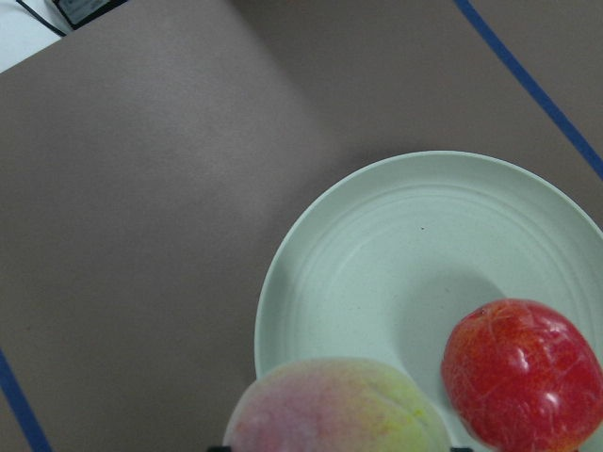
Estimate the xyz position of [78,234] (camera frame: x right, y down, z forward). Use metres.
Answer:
(-0.155, 0.007, 0.302)

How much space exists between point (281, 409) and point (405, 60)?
274 mm

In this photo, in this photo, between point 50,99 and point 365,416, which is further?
point 50,99

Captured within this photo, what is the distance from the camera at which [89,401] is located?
27.9cm

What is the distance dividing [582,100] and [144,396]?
375mm

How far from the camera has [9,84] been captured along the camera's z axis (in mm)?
327

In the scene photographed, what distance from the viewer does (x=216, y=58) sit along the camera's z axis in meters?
0.331

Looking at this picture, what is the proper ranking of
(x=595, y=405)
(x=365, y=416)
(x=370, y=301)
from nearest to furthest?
1. (x=365, y=416)
2. (x=595, y=405)
3. (x=370, y=301)

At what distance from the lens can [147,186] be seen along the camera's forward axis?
30.9 centimetres

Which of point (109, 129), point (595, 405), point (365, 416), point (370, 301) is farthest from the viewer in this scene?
point (109, 129)

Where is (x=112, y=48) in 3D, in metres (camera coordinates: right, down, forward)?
(-0.145, -0.135, 0.333)

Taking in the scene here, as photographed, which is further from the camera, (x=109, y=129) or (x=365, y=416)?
(x=109, y=129)

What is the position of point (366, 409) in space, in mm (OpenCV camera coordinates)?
(23, 66, 155)

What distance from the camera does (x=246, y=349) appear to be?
0.936 ft

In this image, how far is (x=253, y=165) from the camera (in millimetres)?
313

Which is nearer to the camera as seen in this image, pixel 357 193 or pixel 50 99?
pixel 357 193

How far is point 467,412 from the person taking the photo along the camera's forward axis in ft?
0.767

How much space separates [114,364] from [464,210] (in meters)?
0.255

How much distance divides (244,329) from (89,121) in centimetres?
19.0

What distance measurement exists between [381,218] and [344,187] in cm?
3.5

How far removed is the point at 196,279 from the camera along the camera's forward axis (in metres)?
0.295

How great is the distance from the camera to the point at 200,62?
331mm

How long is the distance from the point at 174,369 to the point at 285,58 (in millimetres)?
237
